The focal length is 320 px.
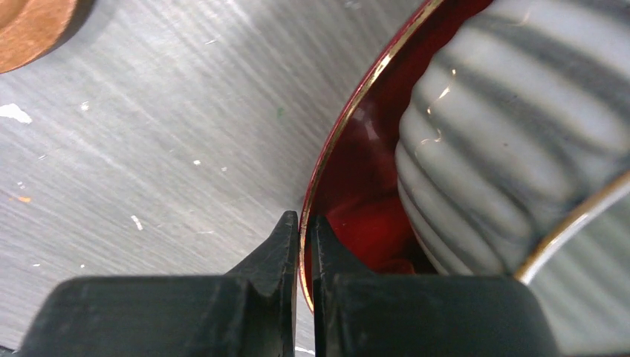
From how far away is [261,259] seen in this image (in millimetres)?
90

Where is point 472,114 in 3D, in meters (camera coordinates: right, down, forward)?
(0.045, -0.019, 0.088)

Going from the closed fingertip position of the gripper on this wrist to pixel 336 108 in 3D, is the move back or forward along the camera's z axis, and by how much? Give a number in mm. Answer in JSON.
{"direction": "back", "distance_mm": 25}

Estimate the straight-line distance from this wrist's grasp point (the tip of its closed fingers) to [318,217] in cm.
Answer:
1.7

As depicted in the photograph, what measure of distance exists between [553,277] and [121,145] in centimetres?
15.4

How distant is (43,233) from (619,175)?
0.223 m

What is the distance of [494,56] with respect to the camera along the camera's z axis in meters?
0.083

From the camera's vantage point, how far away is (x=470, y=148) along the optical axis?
90 mm

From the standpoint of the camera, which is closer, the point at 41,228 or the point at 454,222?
the point at 454,222

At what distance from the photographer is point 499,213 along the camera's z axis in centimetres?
8.8

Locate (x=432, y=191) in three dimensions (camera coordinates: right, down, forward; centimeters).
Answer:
(3.9, 0.3, 10.2)

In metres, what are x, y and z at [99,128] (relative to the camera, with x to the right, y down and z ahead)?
(-0.083, -0.021, 0.125)

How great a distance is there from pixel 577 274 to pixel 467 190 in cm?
3.3

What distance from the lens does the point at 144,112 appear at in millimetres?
122

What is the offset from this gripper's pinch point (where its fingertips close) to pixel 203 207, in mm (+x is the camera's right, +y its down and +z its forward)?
(-48, -6, 4)

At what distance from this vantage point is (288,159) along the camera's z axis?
0.454 ft

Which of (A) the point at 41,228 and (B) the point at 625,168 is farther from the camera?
(A) the point at 41,228

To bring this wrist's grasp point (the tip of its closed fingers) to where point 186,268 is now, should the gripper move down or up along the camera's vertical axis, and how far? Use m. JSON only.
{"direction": "down", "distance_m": 0.030}

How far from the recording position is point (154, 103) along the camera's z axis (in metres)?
0.120

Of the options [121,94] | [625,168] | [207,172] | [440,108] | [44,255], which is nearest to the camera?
[625,168]

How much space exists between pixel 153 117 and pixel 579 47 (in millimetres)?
132

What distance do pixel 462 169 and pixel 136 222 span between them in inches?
5.78

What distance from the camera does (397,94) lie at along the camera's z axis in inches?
4.49

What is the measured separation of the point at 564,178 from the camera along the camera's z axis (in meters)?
0.077

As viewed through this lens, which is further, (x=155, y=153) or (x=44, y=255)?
(x=44, y=255)

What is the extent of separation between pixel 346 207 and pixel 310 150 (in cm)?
2.9

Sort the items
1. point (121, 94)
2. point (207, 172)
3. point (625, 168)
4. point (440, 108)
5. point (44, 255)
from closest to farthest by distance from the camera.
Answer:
point (625, 168)
point (440, 108)
point (121, 94)
point (207, 172)
point (44, 255)
